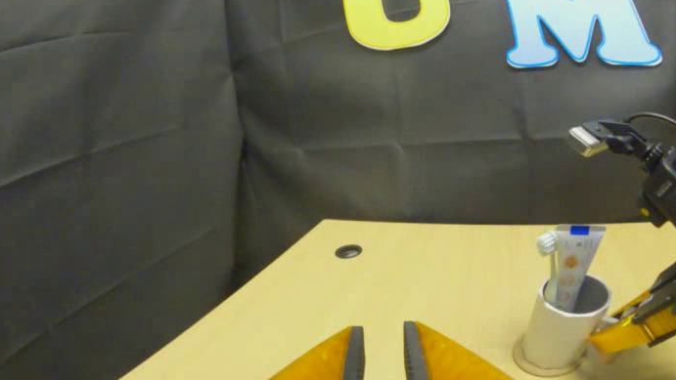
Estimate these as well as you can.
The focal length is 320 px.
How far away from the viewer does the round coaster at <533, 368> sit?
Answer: 0.274 m
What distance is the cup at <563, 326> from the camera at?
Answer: 0.238 m
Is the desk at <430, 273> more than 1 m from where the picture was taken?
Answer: no
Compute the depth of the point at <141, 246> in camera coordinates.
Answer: 0.794 m
